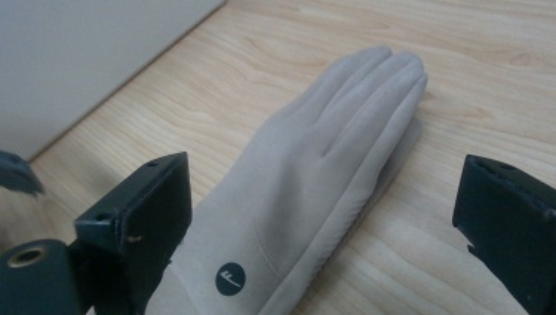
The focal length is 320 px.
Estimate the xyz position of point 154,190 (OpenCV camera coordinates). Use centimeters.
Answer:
(-2.8, 0.8, 7.6)

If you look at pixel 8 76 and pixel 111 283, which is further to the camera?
pixel 8 76

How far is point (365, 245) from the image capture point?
0.581 feet

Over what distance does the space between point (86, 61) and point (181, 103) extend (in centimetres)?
9.2

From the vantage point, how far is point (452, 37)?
9.91 inches

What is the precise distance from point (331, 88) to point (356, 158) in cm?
5.4

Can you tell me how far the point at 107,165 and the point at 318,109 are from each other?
0.589 ft

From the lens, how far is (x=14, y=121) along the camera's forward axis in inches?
10.58

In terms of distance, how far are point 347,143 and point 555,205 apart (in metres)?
0.121

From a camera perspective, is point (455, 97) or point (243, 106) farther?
point (243, 106)

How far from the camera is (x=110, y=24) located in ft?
0.960

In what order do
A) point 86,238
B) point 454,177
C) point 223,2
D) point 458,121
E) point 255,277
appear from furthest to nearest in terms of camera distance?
point 223,2 > point 458,121 > point 454,177 > point 255,277 > point 86,238

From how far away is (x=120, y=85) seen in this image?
0.323m

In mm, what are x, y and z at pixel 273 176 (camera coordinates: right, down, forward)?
(-2, 10, 182)

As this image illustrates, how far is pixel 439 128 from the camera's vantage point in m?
0.207

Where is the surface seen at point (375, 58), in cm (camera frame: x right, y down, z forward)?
(6.5, -6.5, 21.0)

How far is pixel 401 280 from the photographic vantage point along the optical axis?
0.533ft

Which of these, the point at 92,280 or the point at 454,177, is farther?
the point at 454,177

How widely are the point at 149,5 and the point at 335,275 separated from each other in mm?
294

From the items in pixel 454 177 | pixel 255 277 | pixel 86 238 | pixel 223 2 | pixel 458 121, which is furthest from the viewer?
pixel 223 2

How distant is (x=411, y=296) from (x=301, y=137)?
3.98 inches

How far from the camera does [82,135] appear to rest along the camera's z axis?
0.969ft

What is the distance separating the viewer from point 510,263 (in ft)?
0.240
